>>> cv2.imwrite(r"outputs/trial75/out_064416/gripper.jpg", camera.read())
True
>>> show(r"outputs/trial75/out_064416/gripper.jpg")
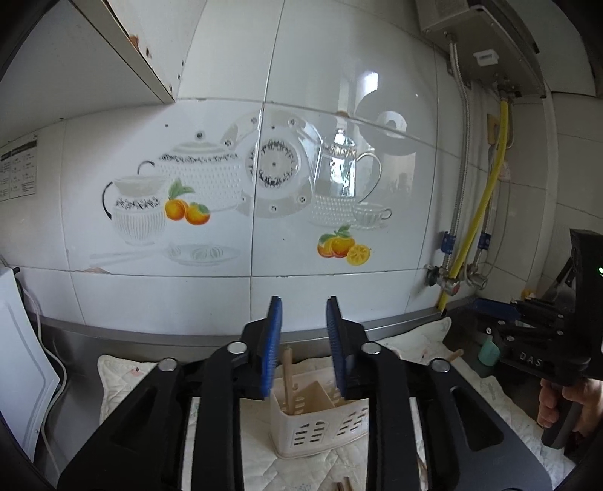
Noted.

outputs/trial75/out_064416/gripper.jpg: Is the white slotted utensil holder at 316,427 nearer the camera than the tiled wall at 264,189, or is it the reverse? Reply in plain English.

Looks like the white slotted utensil holder.

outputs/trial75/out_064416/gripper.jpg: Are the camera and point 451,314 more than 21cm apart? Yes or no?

Yes.

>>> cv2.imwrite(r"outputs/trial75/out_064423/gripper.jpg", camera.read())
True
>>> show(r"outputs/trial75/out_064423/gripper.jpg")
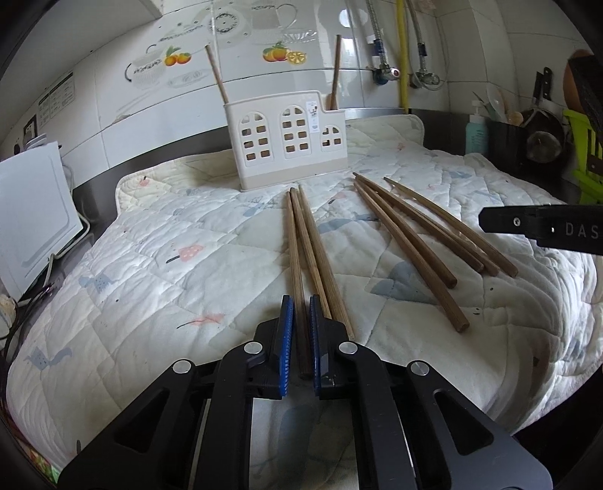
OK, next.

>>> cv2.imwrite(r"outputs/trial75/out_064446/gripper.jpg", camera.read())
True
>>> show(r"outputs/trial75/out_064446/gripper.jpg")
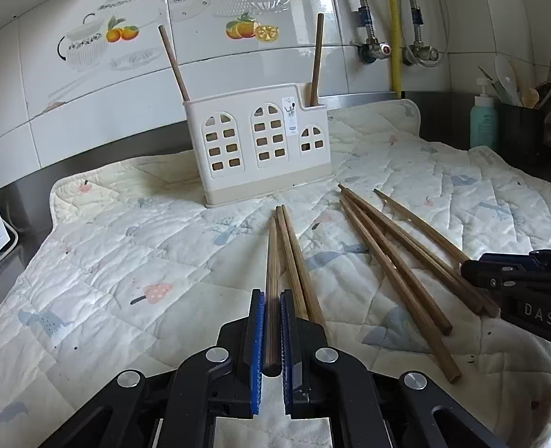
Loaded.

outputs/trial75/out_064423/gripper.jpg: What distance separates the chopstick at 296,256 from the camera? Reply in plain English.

It's 17.1cm away.

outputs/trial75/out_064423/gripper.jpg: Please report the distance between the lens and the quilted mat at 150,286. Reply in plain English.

About 16.3cm.

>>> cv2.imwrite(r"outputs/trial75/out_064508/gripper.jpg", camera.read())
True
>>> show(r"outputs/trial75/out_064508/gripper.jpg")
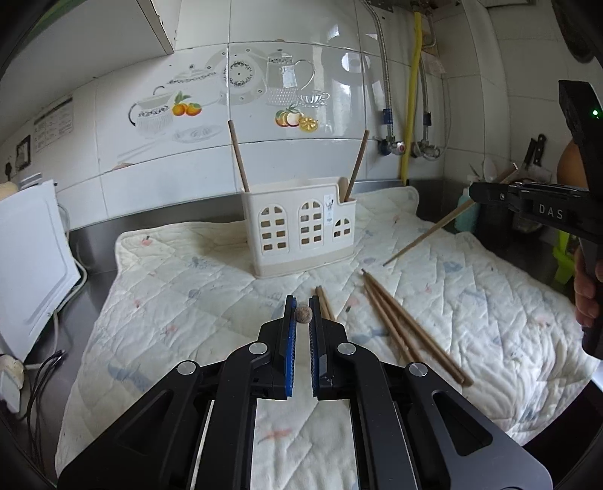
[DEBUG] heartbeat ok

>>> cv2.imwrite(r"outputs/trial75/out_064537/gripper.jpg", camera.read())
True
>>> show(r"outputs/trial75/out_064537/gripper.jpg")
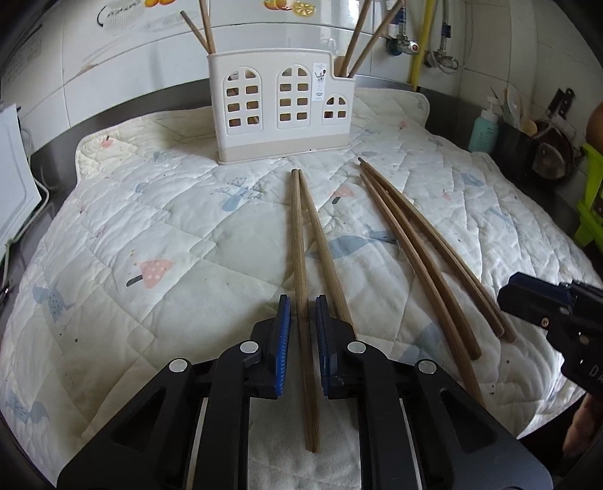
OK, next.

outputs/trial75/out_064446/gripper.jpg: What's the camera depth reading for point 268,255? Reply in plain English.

Its depth is about 24.5cm.

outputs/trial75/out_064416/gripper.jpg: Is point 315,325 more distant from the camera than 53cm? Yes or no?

No.

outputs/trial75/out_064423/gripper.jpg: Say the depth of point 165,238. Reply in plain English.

Looks like 24.3cm.

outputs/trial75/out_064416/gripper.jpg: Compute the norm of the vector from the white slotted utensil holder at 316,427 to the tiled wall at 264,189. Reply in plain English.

They're about 31.6cm apart.

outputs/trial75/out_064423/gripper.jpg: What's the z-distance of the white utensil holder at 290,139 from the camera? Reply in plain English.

About 33.4cm.

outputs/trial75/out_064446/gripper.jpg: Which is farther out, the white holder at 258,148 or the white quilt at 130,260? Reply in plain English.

The white holder is further away.

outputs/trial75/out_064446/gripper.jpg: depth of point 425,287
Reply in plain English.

Looks like 17.9cm.

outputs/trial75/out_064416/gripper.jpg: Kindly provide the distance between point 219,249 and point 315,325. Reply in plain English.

21.8cm

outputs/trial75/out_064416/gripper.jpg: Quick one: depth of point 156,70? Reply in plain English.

It's roughly 14.1cm from the lens.

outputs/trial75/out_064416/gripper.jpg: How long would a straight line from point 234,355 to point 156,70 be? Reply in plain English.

The distance is about 24.7cm.

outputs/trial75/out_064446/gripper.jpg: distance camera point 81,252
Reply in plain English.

Point 81,252 sits about 31.2cm away.

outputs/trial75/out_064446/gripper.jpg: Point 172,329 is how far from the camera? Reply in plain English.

Somewhere near 18.1cm.

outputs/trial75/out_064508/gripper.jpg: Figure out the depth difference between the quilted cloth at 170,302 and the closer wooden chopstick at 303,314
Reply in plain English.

19.6cm.

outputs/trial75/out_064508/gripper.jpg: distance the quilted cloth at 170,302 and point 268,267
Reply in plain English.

Around 17.6cm, point to point.

